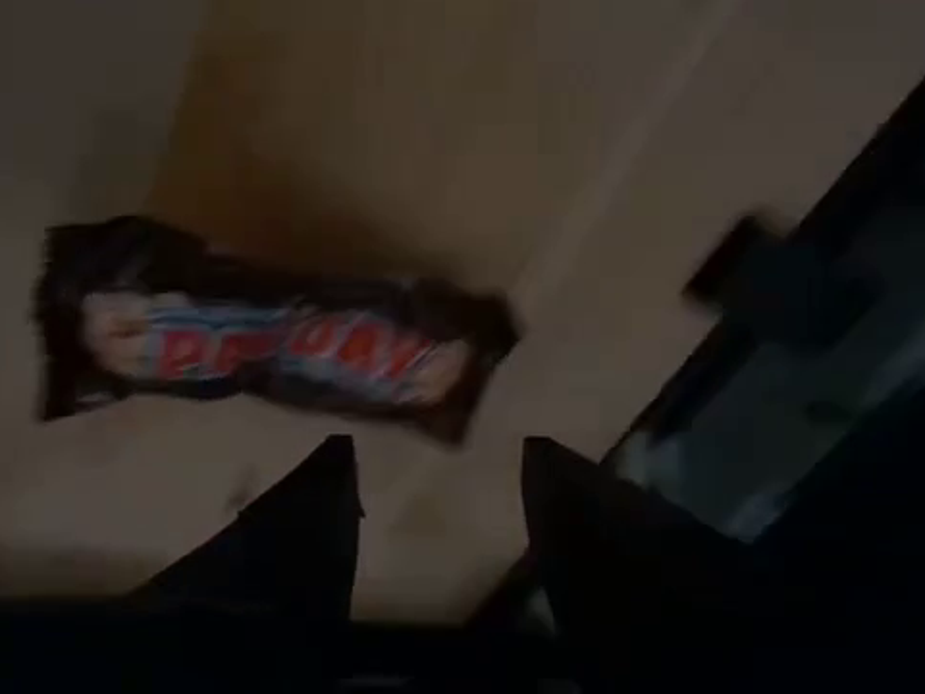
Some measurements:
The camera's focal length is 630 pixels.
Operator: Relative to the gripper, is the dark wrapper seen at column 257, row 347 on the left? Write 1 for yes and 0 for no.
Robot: 1
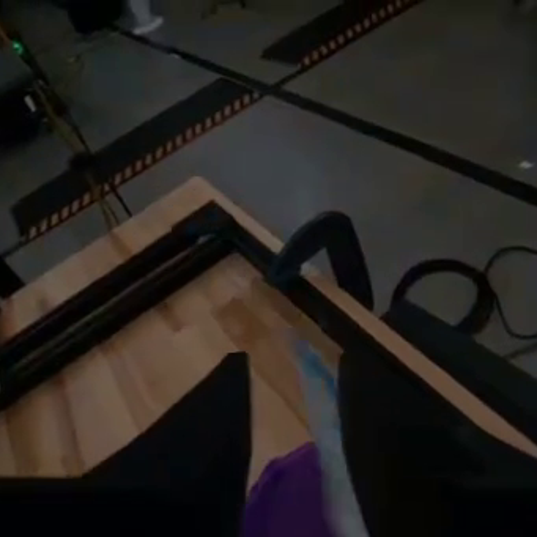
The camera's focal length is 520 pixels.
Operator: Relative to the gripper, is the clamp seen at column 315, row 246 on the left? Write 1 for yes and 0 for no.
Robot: 0
